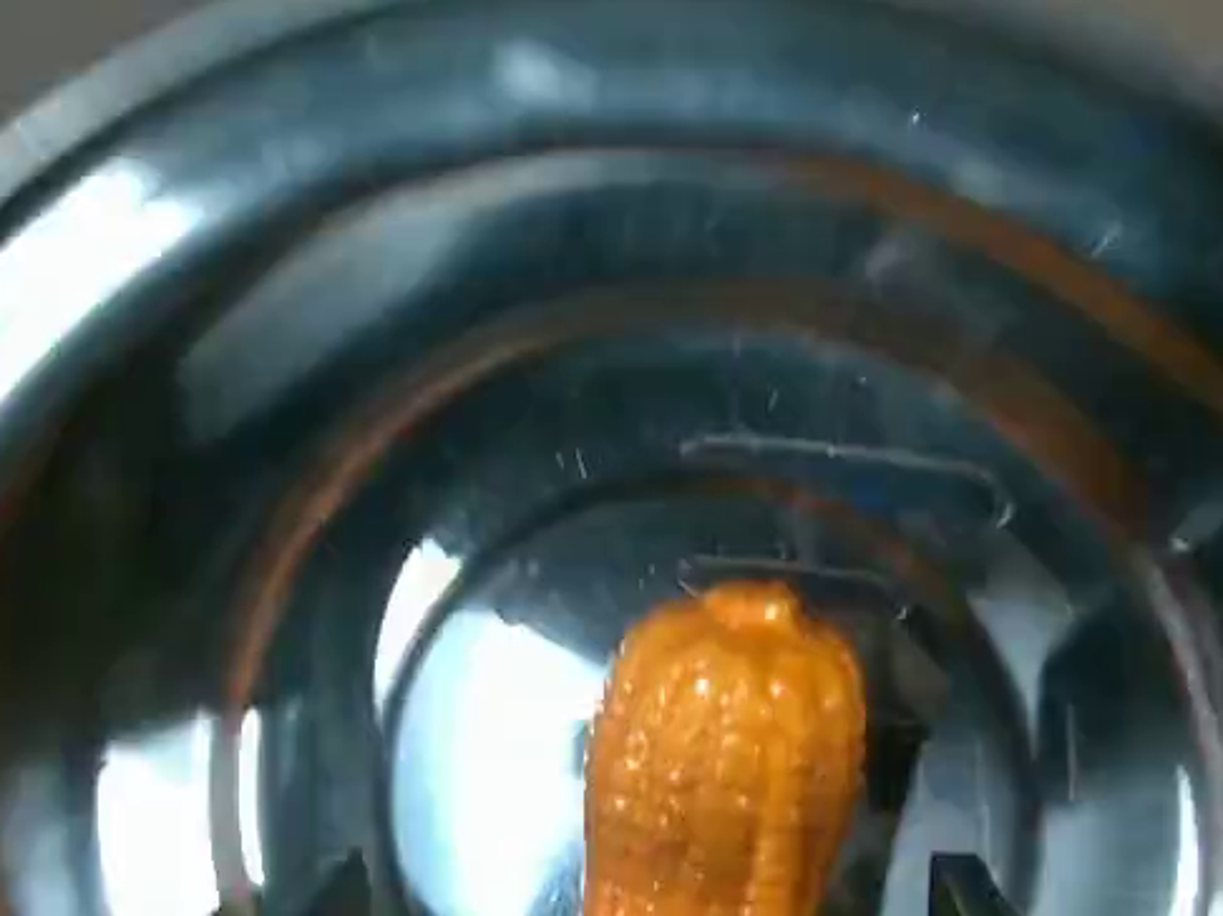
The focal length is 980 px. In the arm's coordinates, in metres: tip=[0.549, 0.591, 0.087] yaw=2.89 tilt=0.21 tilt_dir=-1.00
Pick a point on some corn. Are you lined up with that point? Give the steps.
Corn: pixel (715, 768)
Going straight down, the gripper lands at: (655, 862)
Gap right in the picture ≈ 0.011 m
Gap up in the picture ≈ 0.015 m
Picture right, in the arm's axes = (cos(yaw), sin(yaw)) = (cos(2.89), sin(2.89)) = (-0.969, 0.249)
Picture up, in the arm's axes = (-sin(yaw), cos(yaw)) = (-0.249, -0.969)
Move = gap right · picture right + gap up · picture up = 0.011 · (-0.969, 0.249) + 0.015 · (-0.249, -0.969) = (-0.014, -0.012) m
New position = tip + move = (0.549, 0.591) + (-0.014, -0.012) = (0.535, 0.579) m
Length of the move = √((-0.014)² + (-0.012)²) = 0.018 m
Lined up (within 0.02 m)? 0.018 < 0.02, so yes
